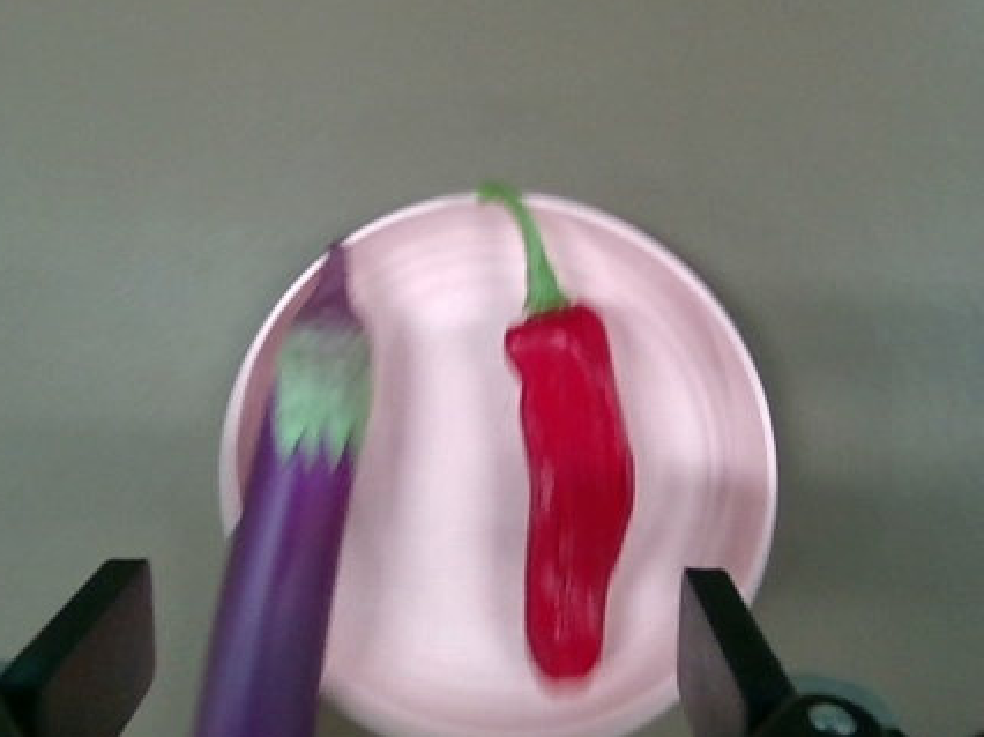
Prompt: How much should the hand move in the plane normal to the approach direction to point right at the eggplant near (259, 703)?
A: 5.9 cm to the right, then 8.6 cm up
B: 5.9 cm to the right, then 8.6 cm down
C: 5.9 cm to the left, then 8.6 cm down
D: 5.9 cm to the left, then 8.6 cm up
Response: C

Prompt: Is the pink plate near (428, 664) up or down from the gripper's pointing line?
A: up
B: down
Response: B

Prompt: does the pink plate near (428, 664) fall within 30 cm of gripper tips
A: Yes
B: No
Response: A

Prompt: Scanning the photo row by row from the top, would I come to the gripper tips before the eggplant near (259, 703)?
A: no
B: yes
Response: B

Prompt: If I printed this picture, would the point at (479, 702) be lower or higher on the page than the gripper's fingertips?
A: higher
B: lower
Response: B

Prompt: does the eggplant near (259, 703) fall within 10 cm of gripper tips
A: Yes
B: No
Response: B

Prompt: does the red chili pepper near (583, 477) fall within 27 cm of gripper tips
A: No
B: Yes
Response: B

